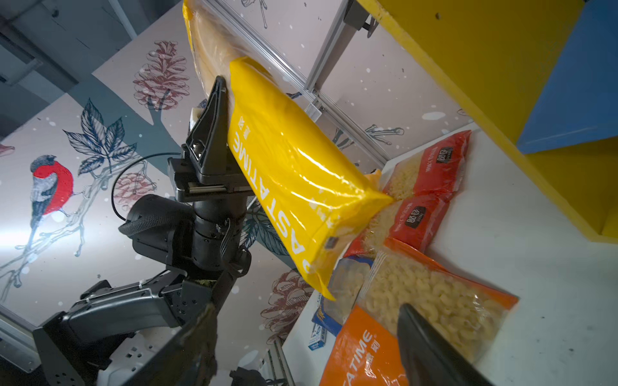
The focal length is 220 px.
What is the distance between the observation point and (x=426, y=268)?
31.9 centimetres

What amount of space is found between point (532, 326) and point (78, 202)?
0.968 meters

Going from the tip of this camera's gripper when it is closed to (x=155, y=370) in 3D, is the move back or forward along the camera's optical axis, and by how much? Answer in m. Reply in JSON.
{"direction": "back", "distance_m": 0.034}

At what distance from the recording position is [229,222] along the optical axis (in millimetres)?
237

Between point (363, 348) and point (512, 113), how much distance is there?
0.311 m

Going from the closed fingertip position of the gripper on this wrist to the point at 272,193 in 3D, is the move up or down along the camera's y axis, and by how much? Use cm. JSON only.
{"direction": "up", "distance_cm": 4.8}

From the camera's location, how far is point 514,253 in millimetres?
285

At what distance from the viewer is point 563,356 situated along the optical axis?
19.8 centimetres

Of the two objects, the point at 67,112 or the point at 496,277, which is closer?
the point at 496,277

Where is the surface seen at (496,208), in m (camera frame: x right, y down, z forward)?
(0.299, 0.029, 0.344)

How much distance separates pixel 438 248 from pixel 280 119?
38.8 centimetres

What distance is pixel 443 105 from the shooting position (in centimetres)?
60.5

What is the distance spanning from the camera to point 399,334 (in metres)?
0.092

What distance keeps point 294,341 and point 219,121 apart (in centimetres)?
60.8

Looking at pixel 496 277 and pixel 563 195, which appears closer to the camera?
pixel 563 195

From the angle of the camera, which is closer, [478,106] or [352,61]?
[478,106]

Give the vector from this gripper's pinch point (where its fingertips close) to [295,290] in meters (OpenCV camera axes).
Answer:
(-0.041, 0.274, 0.652)

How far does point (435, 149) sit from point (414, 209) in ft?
0.563

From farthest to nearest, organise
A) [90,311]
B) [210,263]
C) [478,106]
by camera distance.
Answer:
1. [90,311]
2. [210,263]
3. [478,106]

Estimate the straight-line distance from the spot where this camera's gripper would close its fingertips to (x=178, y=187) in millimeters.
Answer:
160

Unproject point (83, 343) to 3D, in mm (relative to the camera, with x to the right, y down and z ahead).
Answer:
(-310, 199, 299)

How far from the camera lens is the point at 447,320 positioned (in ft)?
0.872

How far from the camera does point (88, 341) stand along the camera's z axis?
298 mm

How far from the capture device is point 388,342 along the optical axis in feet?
0.913

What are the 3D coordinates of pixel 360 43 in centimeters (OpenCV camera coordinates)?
(15.0, -38.8, 61.5)

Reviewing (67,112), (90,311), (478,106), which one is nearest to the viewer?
(478,106)

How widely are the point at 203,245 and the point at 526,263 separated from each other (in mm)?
388
